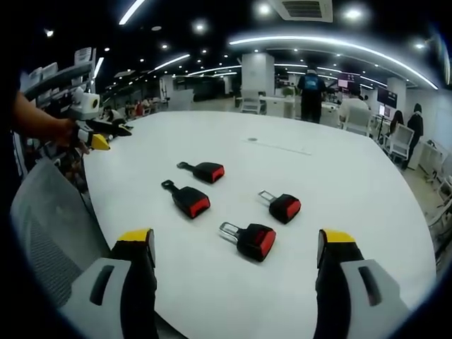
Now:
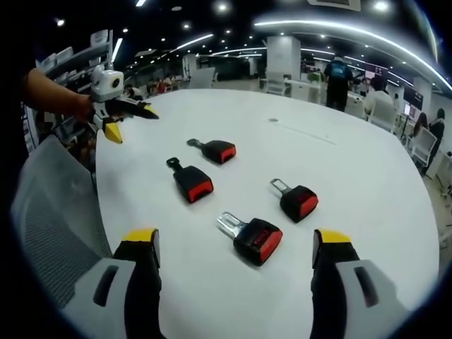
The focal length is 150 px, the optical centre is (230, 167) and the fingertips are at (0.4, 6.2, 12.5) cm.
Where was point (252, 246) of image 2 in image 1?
[253, 245]
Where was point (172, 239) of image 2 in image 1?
[181, 250]
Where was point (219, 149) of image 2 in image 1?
[210, 170]
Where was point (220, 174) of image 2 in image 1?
[213, 192]
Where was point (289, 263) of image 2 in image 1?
[285, 256]
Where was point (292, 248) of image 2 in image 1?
[284, 244]
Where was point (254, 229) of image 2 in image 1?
[252, 231]
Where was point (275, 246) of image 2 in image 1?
[272, 244]
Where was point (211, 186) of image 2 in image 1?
[208, 203]
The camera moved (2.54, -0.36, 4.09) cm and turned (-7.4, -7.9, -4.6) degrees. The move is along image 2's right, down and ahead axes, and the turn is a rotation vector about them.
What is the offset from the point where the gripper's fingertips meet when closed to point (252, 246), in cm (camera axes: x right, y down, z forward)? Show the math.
Same point in image 1: (253, 245)
Lens distortion: noticeable, but triangulation still works here
With the camera's turn undone = (253, 245) rotated by (7.4, 7.9, 4.6) degrees = (267, 226)
Parallax in y = 226 - 246 = -20 px
Pixels from centre = 226 - 167 = 59 px
Depth = (focal length * move down - pixels from centre * move ahead) / parallax = (150 * (-0.36) - 59 * 4.09) / (-20) = (-54 - 241.31) / (-20) = -295.31 / (-20) = 14.8 cm
Right of the camera ≈ 2.4 cm
Down from the camera ≈ 8.8 cm
From the fingertips = (right, down, depth) - fingertips = (2.4, 8.8, 14.8) - (0.4, 6.2, 12.5) = (2.0, 2.6, 2.3) cm
If I closed now, would that point be between the fingertips? no
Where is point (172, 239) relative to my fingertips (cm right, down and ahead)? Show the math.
Same point in image 1: (181, 250)
Lens distortion: noticeable, but triangulation still works here
With the camera's turn undone = (181, 250) rotated by (7.4, 7.9, 4.6) degrees = (200, 221)
Parallax in x = 200 - 172 = 28 px
Pixels from centre = 200 - 230 = -30 px
Depth = (focal length * move right - pixels from centre * move ahead) / parallax = (150 * 2.54 - (-30) * 4.09) / 28 = (381 - (-122.7)) / 28 = 503.7 / 28 = 18.0 cm
Right of the camera ≈ -8.1 cm
Down from the camera ≈ 10.1 cm
From the fingertips = (right, down, depth) - fingertips = (-8.1, 10.1, 18.0) - (0.4, 6.2, 12.5) = (-8.5, 3.9, 5.5) cm
If I closed now, would that point be between the fingertips? no
